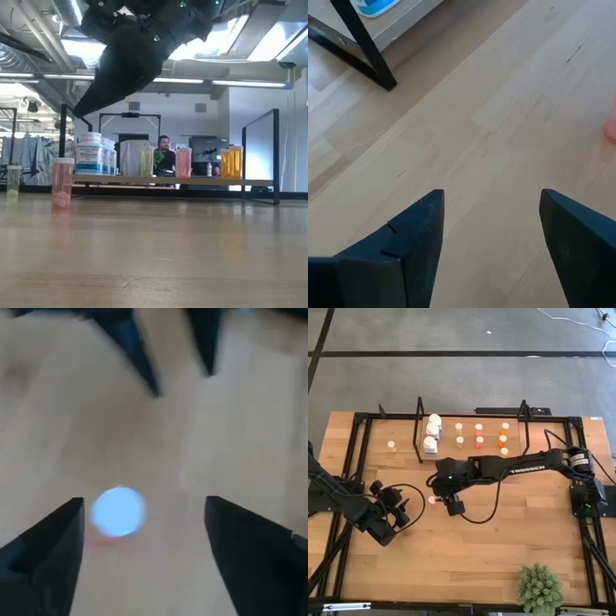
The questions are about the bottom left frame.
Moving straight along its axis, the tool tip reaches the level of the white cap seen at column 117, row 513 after 4.3 centimetres.
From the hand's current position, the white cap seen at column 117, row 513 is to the left.
